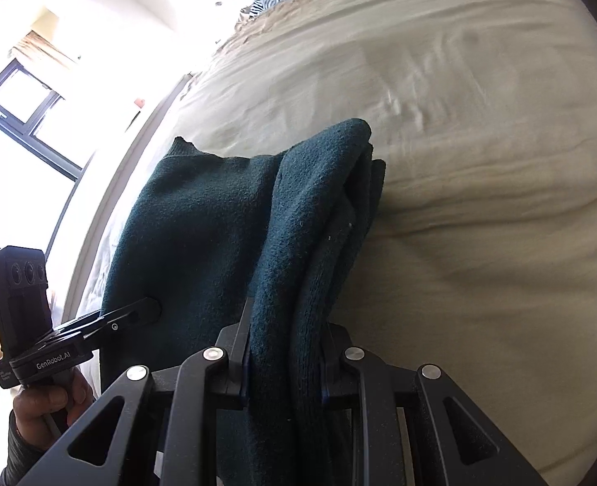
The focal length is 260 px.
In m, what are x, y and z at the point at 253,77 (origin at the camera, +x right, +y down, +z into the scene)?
(-0.098, -0.384, 0.499)

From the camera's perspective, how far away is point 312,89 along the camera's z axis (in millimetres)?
345

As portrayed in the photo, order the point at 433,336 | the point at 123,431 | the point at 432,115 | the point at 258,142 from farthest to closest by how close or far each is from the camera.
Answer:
the point at 258,142 → the point at 432,115 → the point at 433,336 → the point at 123,431

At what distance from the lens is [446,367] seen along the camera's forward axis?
12.9 centimetres

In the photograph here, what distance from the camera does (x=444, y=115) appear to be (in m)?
0.207

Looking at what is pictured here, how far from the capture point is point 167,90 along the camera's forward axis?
4.686 feet

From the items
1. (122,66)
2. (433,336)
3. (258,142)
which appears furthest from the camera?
(122,66)

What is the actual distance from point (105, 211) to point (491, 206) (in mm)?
1538

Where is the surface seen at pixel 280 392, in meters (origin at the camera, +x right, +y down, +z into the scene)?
(-0.006, 0.052, 0.078)

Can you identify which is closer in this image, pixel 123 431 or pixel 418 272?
pixel 123 431

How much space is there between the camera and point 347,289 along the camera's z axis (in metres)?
0.192

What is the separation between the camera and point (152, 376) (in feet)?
0.209

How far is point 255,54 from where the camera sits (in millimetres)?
607

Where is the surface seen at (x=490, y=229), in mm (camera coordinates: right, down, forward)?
(141, -9, 149)

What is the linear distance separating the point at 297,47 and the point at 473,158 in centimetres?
50.3

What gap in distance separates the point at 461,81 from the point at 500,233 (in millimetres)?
196

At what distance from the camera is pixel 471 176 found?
0.560 ft

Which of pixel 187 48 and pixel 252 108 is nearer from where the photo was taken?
pixel 252 108

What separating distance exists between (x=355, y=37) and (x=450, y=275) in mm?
456

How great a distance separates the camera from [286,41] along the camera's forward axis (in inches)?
21.09

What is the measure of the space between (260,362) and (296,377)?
0.013 metres

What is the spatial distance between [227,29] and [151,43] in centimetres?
59.2

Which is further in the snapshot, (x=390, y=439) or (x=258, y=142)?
(x=258, y=142)
